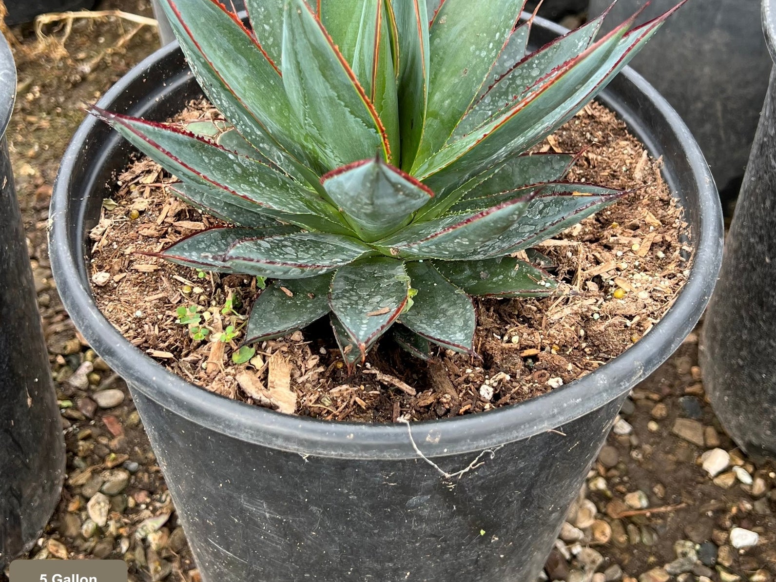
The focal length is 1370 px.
How far into the scene is the agave plant at pixel 379,119, counting from the camera?
Answer:
~54.0 centimetres
How far into the scene is the pot rim at pixel 386,435, counting from the camera?
Answer:
~53.4 centimetres
How far into the scene is the spot at pixel 385,184, counting from the camera?
Answer:
~49.4 centimetres
How far into the scene is the spot at pixel 472,377, counting from the camera?
Answer:
~59.8 centimetres
How far into the scene is the spot at pixel 499,344, counting from the camera?
Answer:
~61.0 centimetres
